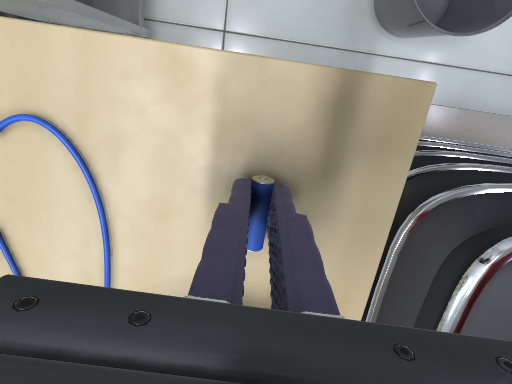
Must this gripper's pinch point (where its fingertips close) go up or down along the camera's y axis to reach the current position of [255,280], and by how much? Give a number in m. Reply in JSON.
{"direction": "down", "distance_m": 0.063}

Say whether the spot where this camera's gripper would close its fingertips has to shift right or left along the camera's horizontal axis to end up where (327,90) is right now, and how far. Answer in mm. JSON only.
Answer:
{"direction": "right", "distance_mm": 41}

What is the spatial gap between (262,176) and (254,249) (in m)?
0.049

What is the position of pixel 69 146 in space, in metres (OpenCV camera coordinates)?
(-0.120, -0.029, 0.205)

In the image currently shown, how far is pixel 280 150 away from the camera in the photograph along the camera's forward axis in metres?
0.207

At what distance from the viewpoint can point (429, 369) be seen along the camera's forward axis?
6.7 centimetres

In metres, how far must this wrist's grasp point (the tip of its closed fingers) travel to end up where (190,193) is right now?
0.049

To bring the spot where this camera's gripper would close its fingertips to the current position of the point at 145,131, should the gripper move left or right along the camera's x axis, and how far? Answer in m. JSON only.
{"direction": "left", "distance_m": 0.074}

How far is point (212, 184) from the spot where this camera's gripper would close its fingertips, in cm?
3.4

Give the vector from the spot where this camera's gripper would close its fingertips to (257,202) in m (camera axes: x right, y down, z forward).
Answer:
(-0.002, 0.002, -0.012)

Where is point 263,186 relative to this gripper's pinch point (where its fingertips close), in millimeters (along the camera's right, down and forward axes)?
(2, -7, -16)

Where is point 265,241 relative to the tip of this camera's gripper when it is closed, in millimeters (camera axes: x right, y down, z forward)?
(4, 32, 23)

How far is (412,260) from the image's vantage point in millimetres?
406

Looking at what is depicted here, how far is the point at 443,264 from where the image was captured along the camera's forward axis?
380mm

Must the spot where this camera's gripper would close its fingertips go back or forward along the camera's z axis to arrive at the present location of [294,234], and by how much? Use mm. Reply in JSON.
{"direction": "back", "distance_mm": 69}

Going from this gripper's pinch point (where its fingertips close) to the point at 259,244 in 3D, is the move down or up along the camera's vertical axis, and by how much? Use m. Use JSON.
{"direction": "down", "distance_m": 0.030}

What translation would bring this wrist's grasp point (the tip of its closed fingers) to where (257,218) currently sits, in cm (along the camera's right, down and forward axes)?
(-0.1, 1.3, -0.8)

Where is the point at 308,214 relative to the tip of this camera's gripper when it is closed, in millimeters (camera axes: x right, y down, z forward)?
(34, 12, 15)
